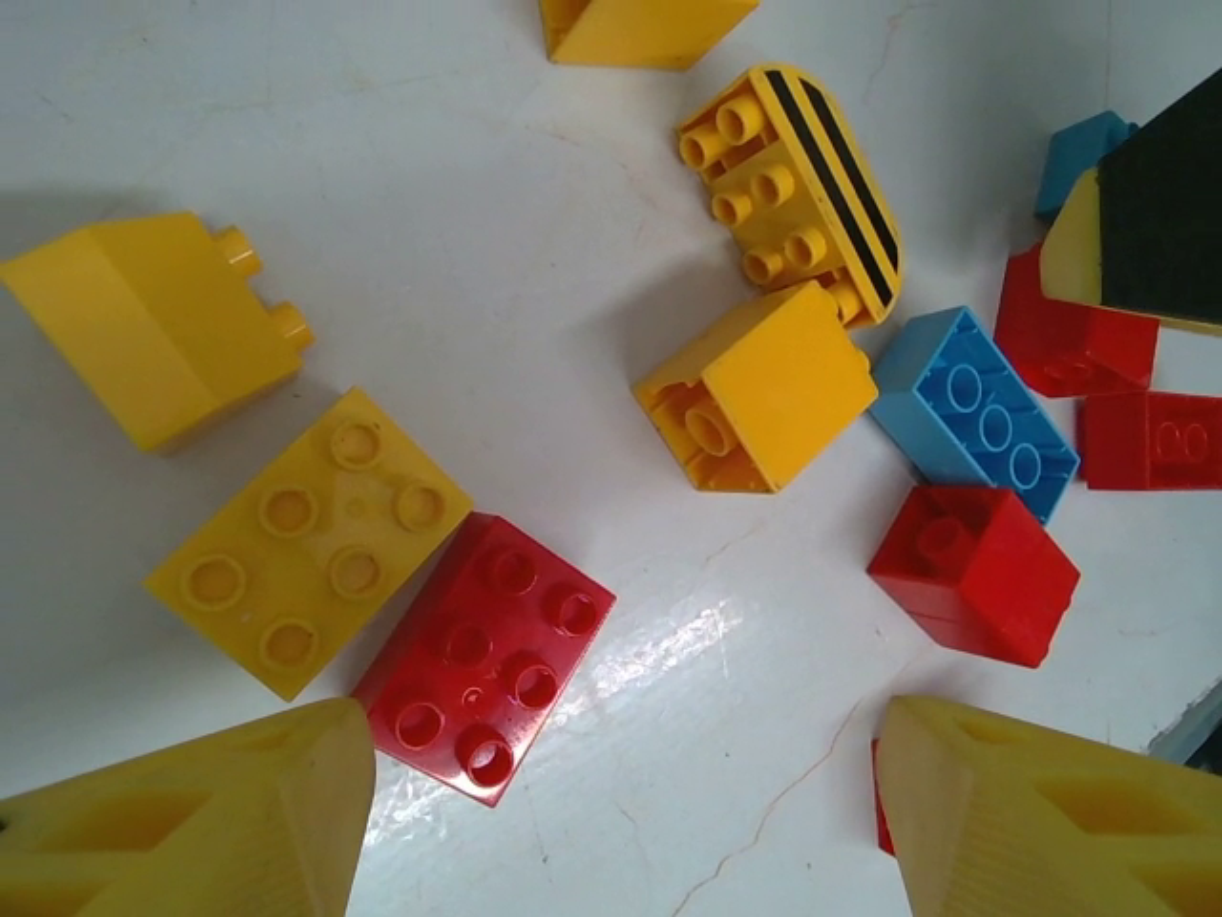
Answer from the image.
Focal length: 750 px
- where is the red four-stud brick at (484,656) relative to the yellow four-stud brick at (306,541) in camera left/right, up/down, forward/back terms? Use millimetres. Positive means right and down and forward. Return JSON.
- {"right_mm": 29, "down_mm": 23, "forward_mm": 12}
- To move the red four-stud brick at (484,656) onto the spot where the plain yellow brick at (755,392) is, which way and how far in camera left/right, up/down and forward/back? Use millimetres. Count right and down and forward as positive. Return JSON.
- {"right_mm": 54, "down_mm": -51, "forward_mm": 16}
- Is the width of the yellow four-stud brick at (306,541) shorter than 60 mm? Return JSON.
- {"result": true}
